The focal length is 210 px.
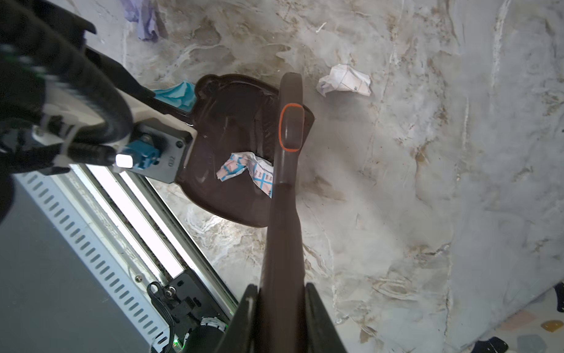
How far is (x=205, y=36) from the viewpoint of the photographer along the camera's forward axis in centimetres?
27.4

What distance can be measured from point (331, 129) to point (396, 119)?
91 millimetres

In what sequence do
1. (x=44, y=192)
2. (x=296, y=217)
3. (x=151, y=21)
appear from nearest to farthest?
(x=296, y=217) < (x=151, y=21) < (x=44, y=192)

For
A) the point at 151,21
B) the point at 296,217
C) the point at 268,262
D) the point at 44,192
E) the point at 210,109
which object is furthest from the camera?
the point at 44,192

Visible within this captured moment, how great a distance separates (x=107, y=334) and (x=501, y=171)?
614mm

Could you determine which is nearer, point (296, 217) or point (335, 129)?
point (296, 217)

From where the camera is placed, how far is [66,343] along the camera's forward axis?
30.3 centimetres

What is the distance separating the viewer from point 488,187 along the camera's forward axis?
0.981 ft

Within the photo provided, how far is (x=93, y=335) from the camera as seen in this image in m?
0.30

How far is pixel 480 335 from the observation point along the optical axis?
31.8 centimetres

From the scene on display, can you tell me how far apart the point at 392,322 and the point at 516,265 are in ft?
0.66

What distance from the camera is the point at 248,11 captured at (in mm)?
273

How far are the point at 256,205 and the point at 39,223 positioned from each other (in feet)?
1.02

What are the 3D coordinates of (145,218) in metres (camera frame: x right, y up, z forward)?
(-0.195, -0.056, 0.294)

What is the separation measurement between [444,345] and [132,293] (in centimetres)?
47.4

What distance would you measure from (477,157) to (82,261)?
57.9cm

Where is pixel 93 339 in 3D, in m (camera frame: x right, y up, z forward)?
(-0.280, -0.226, 0.303)

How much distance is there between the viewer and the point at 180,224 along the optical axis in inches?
11.63

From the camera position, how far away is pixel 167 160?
0.13 m

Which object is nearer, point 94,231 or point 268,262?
point 268,262

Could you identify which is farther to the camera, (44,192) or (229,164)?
(44,192)

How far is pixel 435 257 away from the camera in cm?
30.6

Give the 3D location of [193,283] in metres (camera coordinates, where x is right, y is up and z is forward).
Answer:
(-0.129, -0.146, 0.299)
